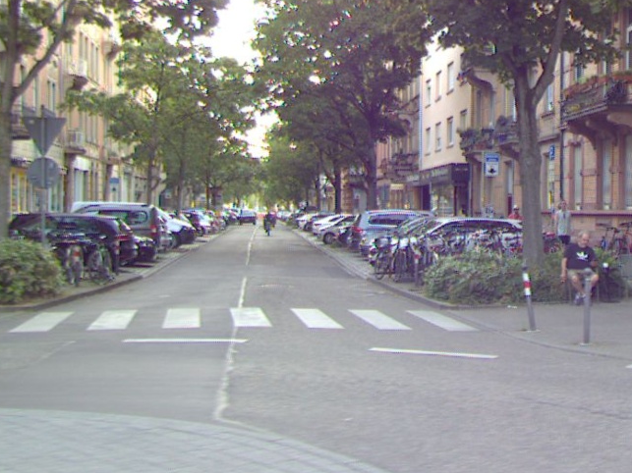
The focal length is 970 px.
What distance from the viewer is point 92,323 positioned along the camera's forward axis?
1345 centimetres

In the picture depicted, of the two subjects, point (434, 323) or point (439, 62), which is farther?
point (439, 62)

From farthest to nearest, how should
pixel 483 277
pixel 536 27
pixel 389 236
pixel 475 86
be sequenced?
pixel 475 86 → pixel 389 236 → pixel 536 27 → pixel 483 277

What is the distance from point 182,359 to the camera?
9.86 metres

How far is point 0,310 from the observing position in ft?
51.4

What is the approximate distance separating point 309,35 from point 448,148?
565 inches

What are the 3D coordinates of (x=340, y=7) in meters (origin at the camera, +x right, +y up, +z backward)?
(1.13, 9.49, -41.60)

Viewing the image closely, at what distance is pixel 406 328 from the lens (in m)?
12.9

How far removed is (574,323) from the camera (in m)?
13.3

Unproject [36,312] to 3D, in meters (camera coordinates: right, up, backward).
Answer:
(-4.09, -1.08, -15.08)

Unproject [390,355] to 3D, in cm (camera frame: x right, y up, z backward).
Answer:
(81, -120, -1016)

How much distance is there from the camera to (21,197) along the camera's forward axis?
4119cm

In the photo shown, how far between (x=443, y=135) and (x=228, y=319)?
42.0m

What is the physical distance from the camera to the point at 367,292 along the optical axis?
1864 centimetres

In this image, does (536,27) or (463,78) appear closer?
(536,27)

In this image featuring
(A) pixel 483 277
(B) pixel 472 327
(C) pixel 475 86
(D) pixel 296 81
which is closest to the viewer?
(B) pixel 472 327

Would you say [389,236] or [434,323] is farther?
[389,236]

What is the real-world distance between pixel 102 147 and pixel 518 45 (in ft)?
153

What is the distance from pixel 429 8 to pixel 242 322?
7.37 m

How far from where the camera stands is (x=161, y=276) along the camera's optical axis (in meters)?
22.9

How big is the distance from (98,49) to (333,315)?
1985 inches

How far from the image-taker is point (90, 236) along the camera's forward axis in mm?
21527

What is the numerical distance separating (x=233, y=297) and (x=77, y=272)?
6.49 m
